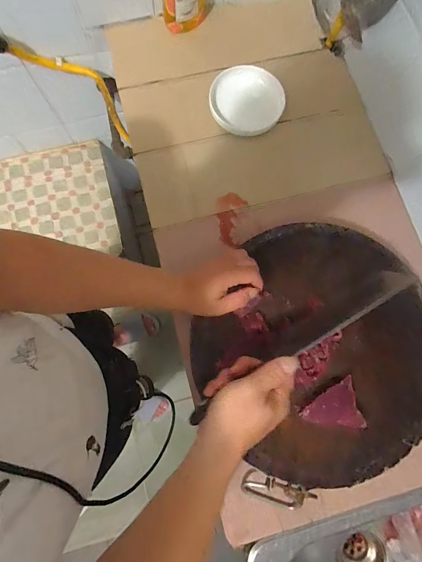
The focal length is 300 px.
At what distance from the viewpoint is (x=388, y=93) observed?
0.55 meters

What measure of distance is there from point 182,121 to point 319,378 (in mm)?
541

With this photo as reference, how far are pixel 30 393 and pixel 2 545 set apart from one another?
0.375 feet

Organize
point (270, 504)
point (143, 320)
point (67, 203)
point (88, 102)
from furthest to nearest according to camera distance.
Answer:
point (143, 320), point (67, 203), point (88, 102), point (270, 504)

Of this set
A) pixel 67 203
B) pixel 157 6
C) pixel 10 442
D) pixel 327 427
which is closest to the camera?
pixel 10 442

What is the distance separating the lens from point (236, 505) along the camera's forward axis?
46.8 centimetres

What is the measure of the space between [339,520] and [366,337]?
0.910 ft

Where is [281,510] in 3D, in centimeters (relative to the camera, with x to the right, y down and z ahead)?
(10.3, 34.0, 47.7)

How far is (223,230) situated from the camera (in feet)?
1.72

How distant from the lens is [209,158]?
55.9 cm

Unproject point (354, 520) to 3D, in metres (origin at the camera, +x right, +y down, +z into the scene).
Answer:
(0.212, 0.353, 0.483)

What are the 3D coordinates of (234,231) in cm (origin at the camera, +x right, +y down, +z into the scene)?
(4.1, -9.2, 52.7)

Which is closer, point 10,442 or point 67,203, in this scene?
point 10,442

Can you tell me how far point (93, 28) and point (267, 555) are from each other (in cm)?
98.4

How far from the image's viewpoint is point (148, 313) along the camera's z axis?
1.25 meters

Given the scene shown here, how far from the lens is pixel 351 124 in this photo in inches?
20.50

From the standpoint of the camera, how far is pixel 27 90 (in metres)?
0.68

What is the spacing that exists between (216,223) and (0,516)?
44.2 cm

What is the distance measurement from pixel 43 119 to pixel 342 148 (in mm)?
783

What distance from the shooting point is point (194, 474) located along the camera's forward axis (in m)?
0.30

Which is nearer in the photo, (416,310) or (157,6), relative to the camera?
(416,310)

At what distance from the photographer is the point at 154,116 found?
58.4cm

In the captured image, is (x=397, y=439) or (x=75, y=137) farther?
(x=75, y=137)
